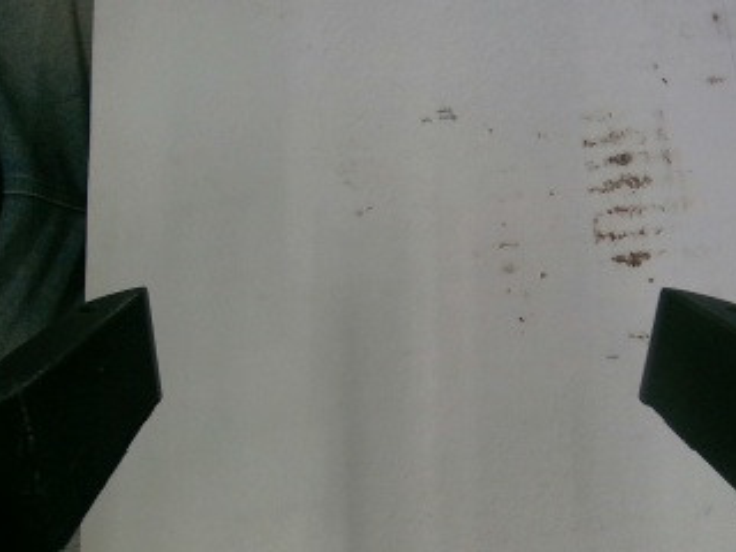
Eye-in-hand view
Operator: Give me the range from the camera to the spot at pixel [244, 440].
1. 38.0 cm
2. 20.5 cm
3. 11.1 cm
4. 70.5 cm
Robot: 2. 20.5 cm
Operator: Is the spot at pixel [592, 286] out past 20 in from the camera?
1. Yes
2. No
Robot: 2. No
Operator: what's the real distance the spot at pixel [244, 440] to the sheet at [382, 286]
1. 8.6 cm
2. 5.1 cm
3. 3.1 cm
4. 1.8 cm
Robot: 1. 8.6 cm
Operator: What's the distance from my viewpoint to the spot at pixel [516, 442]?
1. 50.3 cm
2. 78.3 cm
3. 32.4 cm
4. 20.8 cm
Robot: 4. 20.8 cm
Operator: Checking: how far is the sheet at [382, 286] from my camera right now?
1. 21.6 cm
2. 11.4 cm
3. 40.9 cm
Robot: 1. 21.6 cm
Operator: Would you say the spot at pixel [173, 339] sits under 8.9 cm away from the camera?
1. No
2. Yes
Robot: 1. No
